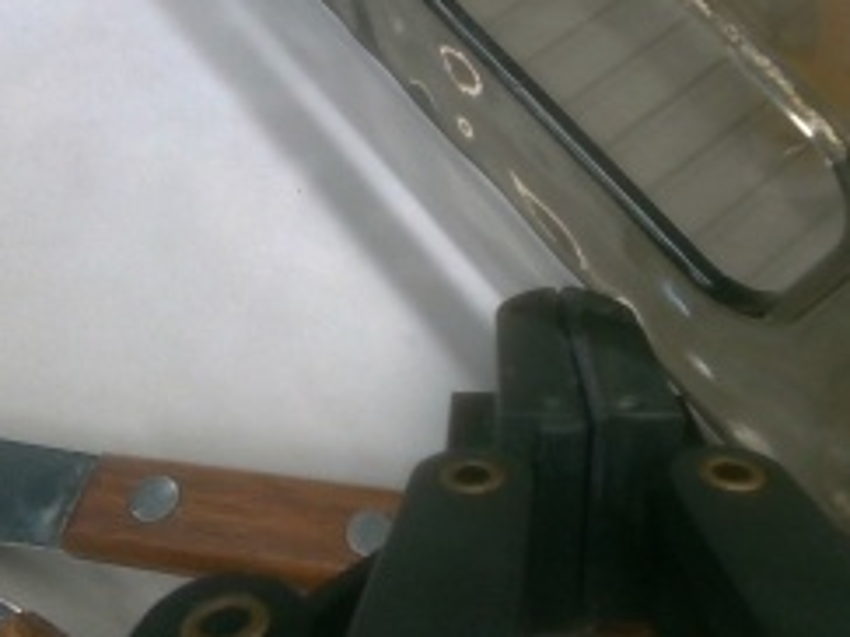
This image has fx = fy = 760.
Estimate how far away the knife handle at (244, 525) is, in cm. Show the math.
Real size ≈ 3.3 cm
Edges: (78, 506), (346, 538)
Apparent size = √((346 - 78)² + (538 - 506)²) = 270 px
Depth = focal length × real size / apparent size = 760 × 3.3 / 270 = 9.3 cm
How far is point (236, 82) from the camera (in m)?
0.128
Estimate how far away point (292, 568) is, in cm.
9.1
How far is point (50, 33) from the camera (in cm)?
13.0
